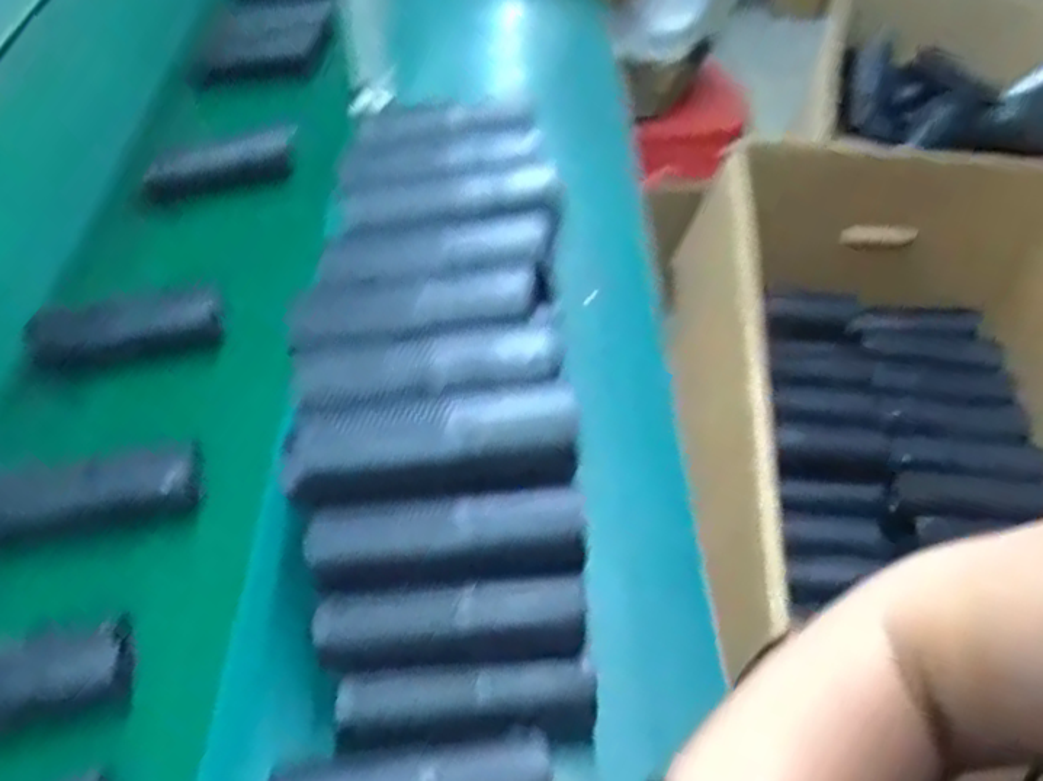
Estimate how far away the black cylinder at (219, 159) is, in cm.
106.5
